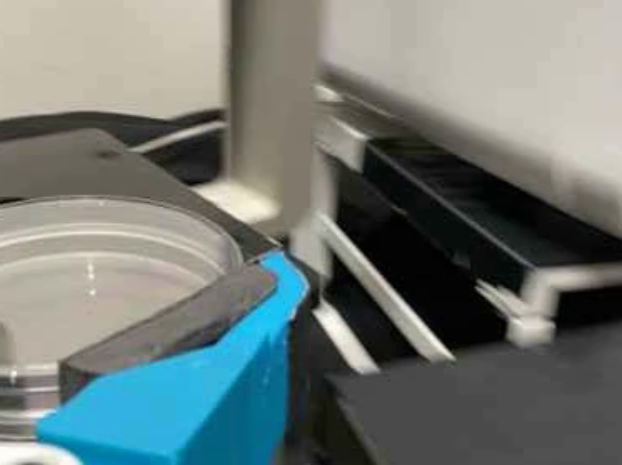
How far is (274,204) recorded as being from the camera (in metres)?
0.29

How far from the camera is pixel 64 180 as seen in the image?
274 mm

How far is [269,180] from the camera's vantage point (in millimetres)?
293

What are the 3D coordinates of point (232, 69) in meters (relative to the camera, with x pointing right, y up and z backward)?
(-0.031, 0.064, -0.291)

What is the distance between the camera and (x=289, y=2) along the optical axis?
0.27 metres

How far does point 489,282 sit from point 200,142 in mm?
417

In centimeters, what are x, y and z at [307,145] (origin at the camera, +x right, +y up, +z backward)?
(-0.1, 3.4, -29.3)

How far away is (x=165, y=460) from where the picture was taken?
0.08 meters

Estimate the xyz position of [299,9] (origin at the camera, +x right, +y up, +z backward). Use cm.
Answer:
(-0.4, 8.1, -26.8)

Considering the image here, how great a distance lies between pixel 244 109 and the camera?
293 millimetres

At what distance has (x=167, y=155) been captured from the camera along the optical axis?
26.85 inches

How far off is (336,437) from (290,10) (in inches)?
5.80

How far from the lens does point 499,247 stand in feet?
1.03

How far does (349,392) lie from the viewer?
0.725 ft
